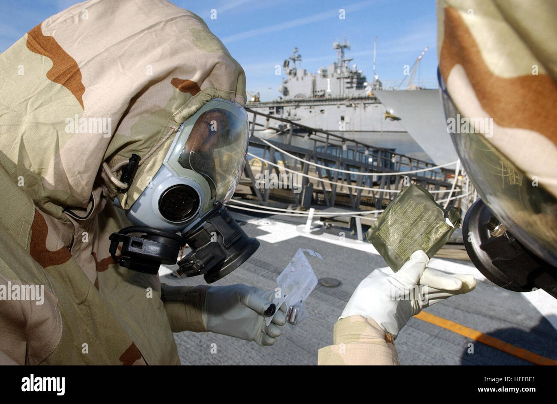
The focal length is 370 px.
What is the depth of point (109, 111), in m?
0.392
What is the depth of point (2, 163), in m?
0.373
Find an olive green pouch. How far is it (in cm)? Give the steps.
Position in the image: (411, 226)
Endpoints: (374, 246), (454, 208)
Size in the image = √((454 - 374)² + (246 - 208)²) = 89 px
Physical size ≈ 12.4 cm
Distance from the camera = focal length · physical size / size in the image = 370 · 12.4 / 89 = 51.6 cm
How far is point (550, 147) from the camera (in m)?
0.228
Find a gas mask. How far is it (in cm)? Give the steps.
Position in the image: (191, 200)
Endpoints: (156, 272), (232, 102)
Size in the image = √((232 - 156)² + (272 - 102)²) = 186 px
Physical size ≈ 24.0 cm
Distance from the camera = focal length · physical size / size in the image = 370 · 24.0 / 186 = 47.7 cm
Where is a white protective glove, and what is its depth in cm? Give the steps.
Position in the image: (404, 292)
Endpoints: (342, 311), (473, 276)
Size in the image = √((473 - 342)² + (311 - 276)²) = 136 px
Physical size ≈ 18.5 cm
Distance from the camera = focal length · physical size / size in the image = 370 · 18.5 / 136 = 50.3 cm
